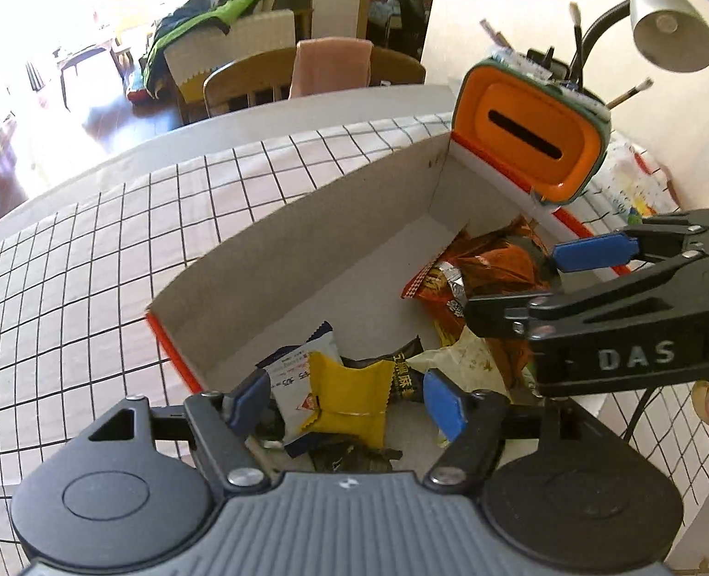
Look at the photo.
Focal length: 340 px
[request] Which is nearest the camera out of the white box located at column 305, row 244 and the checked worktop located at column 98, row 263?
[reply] The white box.
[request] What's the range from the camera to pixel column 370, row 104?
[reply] 484 millimetres.
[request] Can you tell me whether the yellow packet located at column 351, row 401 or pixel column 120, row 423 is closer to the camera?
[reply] Pixel column 120, row 423.
